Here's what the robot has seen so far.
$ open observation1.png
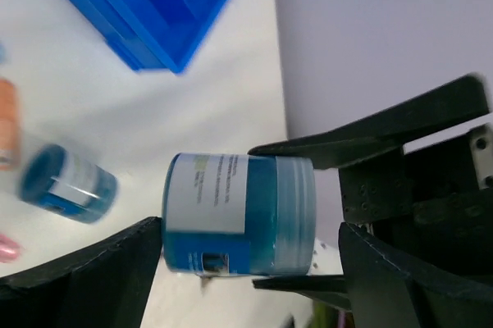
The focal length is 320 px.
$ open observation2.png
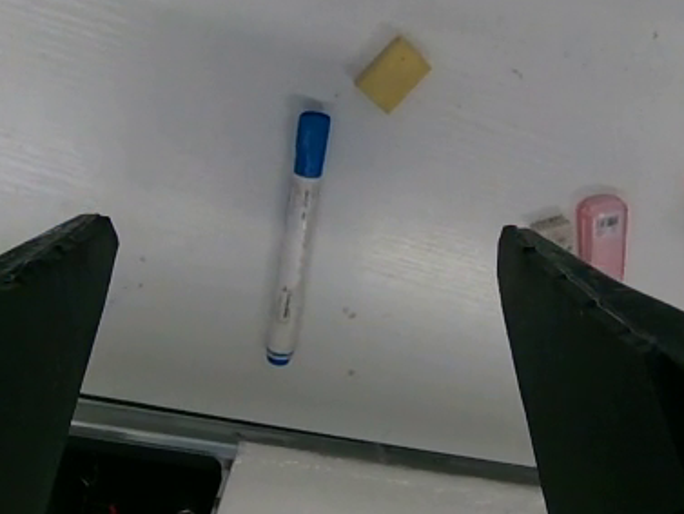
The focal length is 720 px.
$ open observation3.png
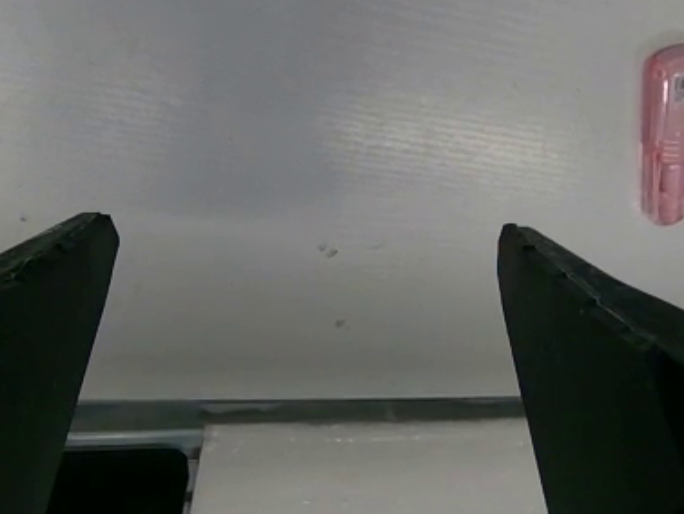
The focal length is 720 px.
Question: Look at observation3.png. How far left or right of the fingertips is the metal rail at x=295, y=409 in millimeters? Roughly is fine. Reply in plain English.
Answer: The left/right displacement of the metal rail at x=295, y=409 relative to the tool tip is 11mm to the left.

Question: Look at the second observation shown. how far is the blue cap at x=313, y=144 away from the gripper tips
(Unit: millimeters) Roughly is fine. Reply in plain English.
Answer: The distance separating the blue cap at x=313, y=144 from the fingertips is 204mm.

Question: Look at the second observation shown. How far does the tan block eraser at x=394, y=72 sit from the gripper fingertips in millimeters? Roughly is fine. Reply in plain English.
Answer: The tan block eraser at x=394, y=72 is located 209mm from the end effector's fingertips.

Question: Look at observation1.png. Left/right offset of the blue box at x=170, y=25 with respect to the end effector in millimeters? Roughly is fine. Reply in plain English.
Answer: With respect to the gripper tips, the lateral displacement of the blue box at x=170, y=25 is 118mm to the left.

